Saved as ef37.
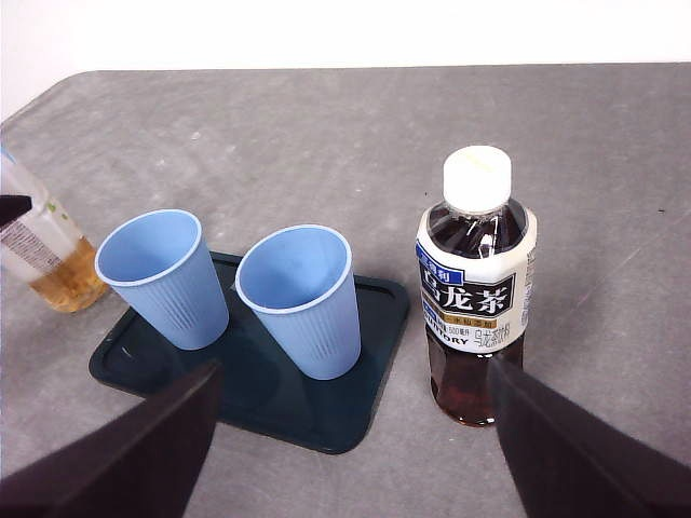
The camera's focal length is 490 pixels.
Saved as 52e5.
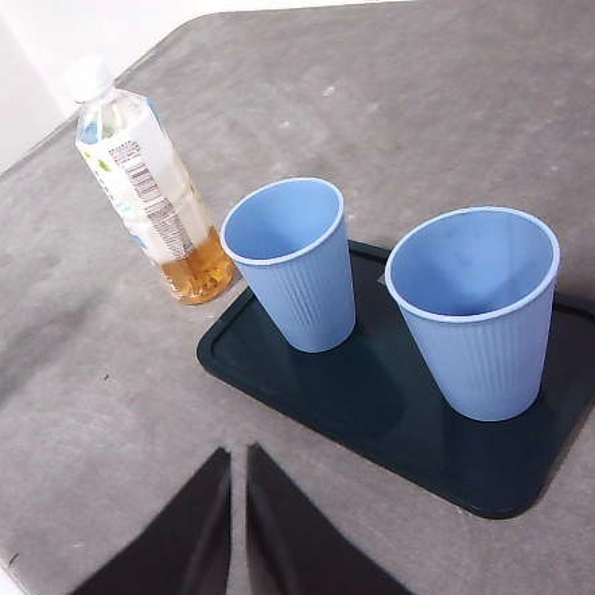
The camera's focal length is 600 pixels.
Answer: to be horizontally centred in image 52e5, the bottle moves right.
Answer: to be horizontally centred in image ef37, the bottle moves left.
